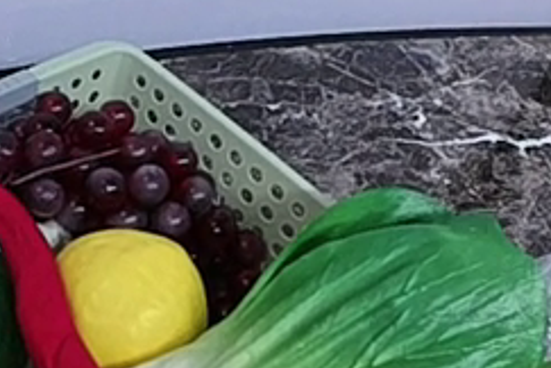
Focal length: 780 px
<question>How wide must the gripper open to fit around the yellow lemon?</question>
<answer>5.9 centimetres</answer>
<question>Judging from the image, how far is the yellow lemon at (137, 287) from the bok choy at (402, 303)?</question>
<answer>11.3 centimetres</answer>
